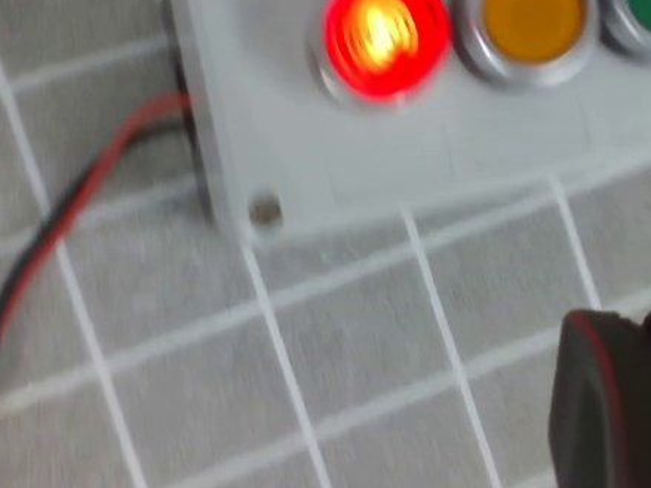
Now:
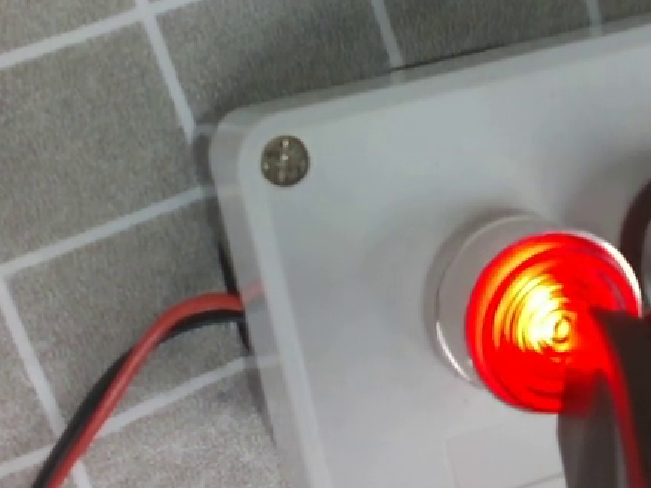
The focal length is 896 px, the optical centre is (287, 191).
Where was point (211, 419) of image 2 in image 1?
[168, 222]
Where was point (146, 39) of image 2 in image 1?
out of view
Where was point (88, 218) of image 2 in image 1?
[78, 52]
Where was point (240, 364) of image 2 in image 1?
[192, 179]
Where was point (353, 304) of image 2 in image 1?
[256, 40]
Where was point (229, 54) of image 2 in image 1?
out of view
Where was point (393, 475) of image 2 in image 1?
[283, 169]
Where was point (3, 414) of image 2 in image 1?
[5, 200]
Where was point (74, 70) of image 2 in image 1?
out of view
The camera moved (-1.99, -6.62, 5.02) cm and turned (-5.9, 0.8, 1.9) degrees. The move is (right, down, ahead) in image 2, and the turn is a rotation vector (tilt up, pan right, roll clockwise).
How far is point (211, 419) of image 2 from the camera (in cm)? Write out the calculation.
Same point in image 1: (168, 222)
Lens distortion: small
With the camera's turn undone = (168, 222) rotated by (5.9, -0.8, -1.9) degrees = (155, 134)
Disparity in y = 134 - 419 = -285 px
Pixels from centre = 134 - 191 = -57 px
Depth = (focal length * move down - pixels from centre * move ahead) / disparity = (896 * (-6.62) - (-57) * 5.02) / (-285) = (-5931.52 - (-286.14)) / (-285) = -5645.38 / (-285) = 19.8 cm
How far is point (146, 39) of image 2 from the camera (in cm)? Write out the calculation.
Same point in image 1: out of view, so can't triangulate
Depth by eye ~ 18.5 cm
